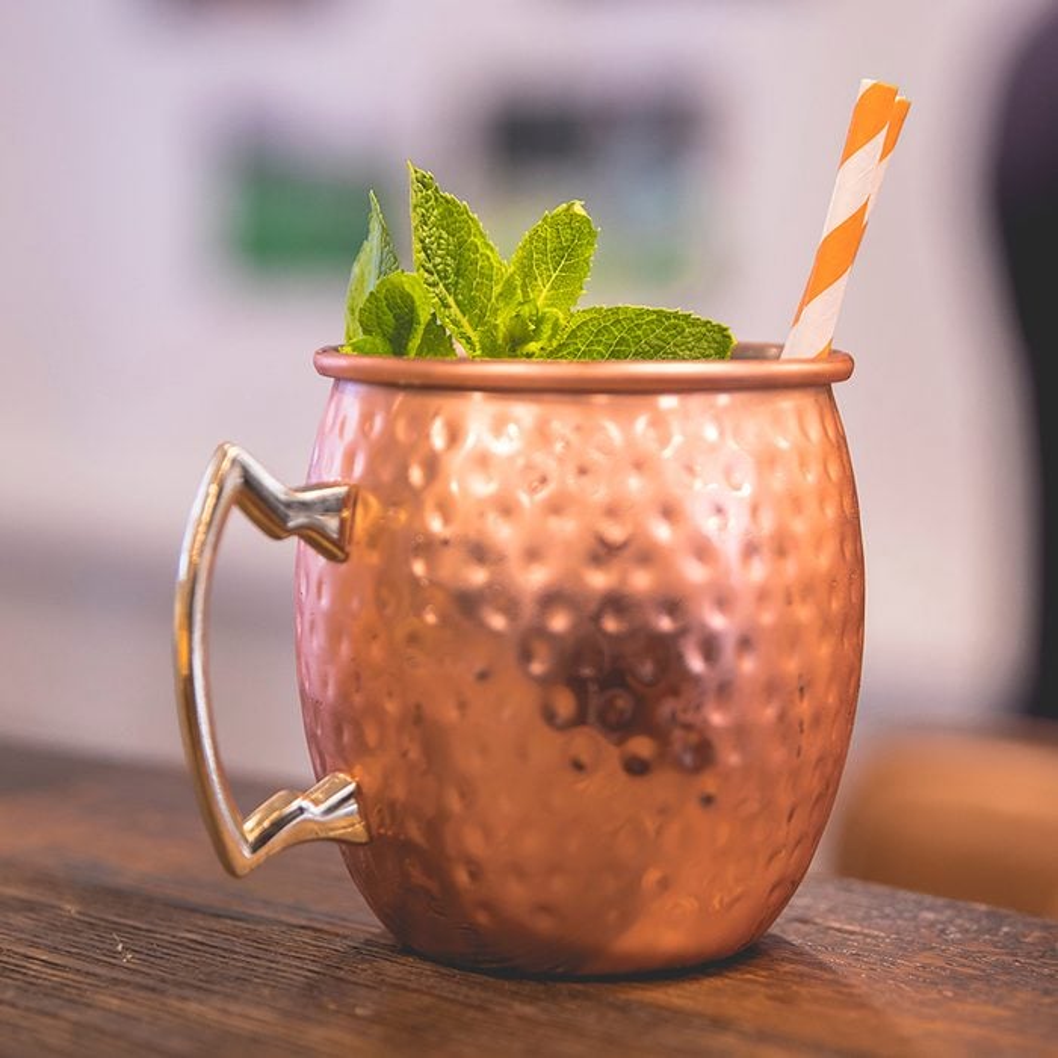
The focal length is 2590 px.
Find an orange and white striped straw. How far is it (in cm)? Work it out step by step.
Location: (848, 216)
Opposite edges: (803, 355), (887, 86)
Size in the image = sqrt((887 - 803)**2 + (355 - 86)**2) = 282 px
Physical size ~ 4.8 cm
Distance from the camera = focal length * physical size / size in the image = 2590 * 4.8 / 282 = 44.1 cm
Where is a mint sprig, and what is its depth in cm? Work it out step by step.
Location: (501, 293)
Opposite edges: (355, 266), (733, 339)
Size in the image = sqrt((733 - 355)**2 + (339 - 266)**2) = 385 px
Physical size ~ 6.5 cm
Distance from the camera = focal length * physical size / size in the image = 2590 * 6.5 / 385 = 43.7 cm
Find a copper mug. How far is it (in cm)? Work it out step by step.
Location: (556, 647)
Opposite edges: (194, 780), (859, 538)
Size in the image = sqrt((859 - 194)**2 + (780 - 538)**2) = 708 px
Physical size ~ 11.4 cm
Distance from the camera = focal length * physical size / size in the image = 2590 * 11.4 / 708 = 41.7 cm
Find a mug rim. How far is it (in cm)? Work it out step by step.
Location: (590, 374)
Opposite edges: (318, 369), (848, 374)
Size in the image = sqrt((848 - 318)**2 + (374 - 369)**2) = 530 px
Physical size ~ 8.5 cm
Distance from the camera = focal length * physical size / size in the image = 2590 * 8.5 / 530 = 41.5 cm
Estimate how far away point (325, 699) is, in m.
0.434
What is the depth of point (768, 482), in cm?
41.8
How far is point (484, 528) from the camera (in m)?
0.411
